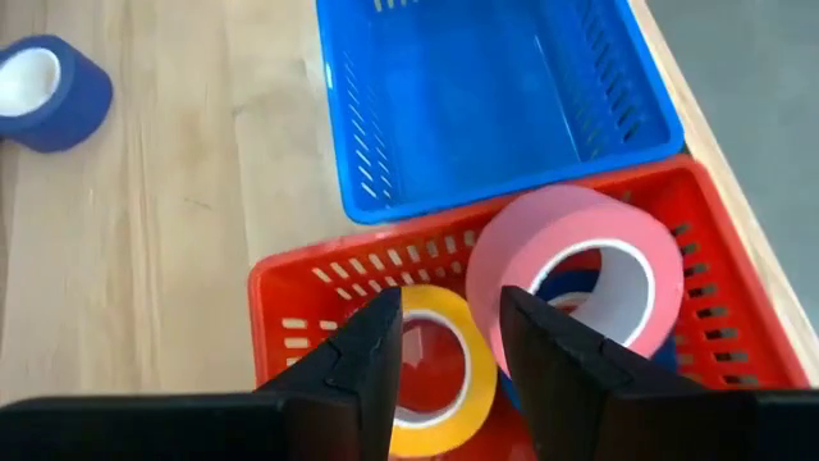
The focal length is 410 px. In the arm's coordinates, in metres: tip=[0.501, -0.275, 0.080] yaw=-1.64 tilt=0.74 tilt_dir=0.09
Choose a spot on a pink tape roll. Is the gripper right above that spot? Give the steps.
Pink tape roll: at (562, 250)
Going straight down, the gripper lands at: (464, 325)
Error right in the image ≈ 0.032 m
Error up in the image ≈ 0.018 m
Image right, in the arm's axes = (cos(yaw), sin(yaw)) = (cos(-1.64), sin(-1.64)) = (-0.069, -0.998)
Image up, in the arm's axes = (-sin(yaw), cos(yaw)) = (0.998, -0.069)
Move = error right × image right + error up × image up = 0.032 × (-0.069, -0.998) + 0.018 × (0.998, -0.069) = (0.016, -0.033) m
Target = tip + move = (0.501, -0.275) + (0.016, -0.033) = (0.517, -0.308) m
Length of the move = √(0.016² + (-0.033)²) = 0.037 m
Lined up (within 0.02 m)? 0.037 ≥ 0.02, so no
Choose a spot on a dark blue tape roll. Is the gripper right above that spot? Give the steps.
Dark blue tape roll: at (46, 88)
Going straight down, the gripper lands at: (464, 325)
Error right in the image ≈ -0.226 m
Error up in the image ≈ 0.133 m
Image right, in the arm's axes = (cos(yaw), sin(yaw)) = (cos(-1.64), sin(-1.64)) = (-0.069, -0.998)
Image up, in the arm's axes = (-sin(yaw), cos(yaw)) = (0.998, -0.069)
Move = error right × image right + error up × image up = -0.226 × (-0.069, -0.998) + 0.133 × (0.998, -0.069) = (0.148, 0.216) m
Target = tip + move = (0.501, -0.275) + (0.148, 0.216) = (0.649, -0.059) m
Length of the move = √(0.148² + 0.216²) = 0.262 m
Lined up (within 0.02 m)? 0.262 ≥ 0.02, so no
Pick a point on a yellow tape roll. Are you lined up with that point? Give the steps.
Yellow tape roll: at (447, 383)
Going straight down, the gripper lands at: (464, 325)
Error right in the image ≈ -0.009 m
Error up in the image ≈ -0.020 m
Image right, in the arm's axes = (cos(yaw), sin(yaw)) = (cos(-1.64), sin(-1.64)) = (-0.069, -0.998)
Image up, in the arm's axes = (-sin(yaw), cos(yaw)) = (0.998, -0.069)
Move = error right × image right + error up × image up = -0.009 × (-0.069, -0.998) + (-0.020) × (0.998, -0.069) = (-0.019, 0.010) m
Target = tip + move = (0.501, -0.275) + (-0.019, 0.010) = (0.482, -0.265) m
Length of the move = √((-0.019)² + 0.010²) = 0.021 m
Lined up (within 0.02 m)? 0.021 ≥ 0.02, so no
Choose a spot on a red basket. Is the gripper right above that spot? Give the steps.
Red basket: at (288, 288)
Going straight down, the gripper lands at: (464, 325)
Error right in the image ≈ -0.062 m
Error up in the image ≈ 0.012 m
Image right, in the arm's axes = (cos(yaw), sin(yaw)) = (cos(-1.64), sin(-1.64)) = (-0.069, -0.998)
Image up, in the arm's axes = (-sin(yaw), cos(yaw)) = (0.998, -0.069)
Move = error right × image right + error up × image up = -0.062 × (-0.069, -0.998) + 0.012 × (0.998, -0.069) = (0.016, 0.061) m
Target = tip + move = (0.501, -0.275) + (0.016, 0.061) = (0.517, -0.214) m
Length of the move = √(0.016² + 0.061²) = 0.063 m
Lined up (within 0.02 m)? 0.063 ≥ 0.02, so no
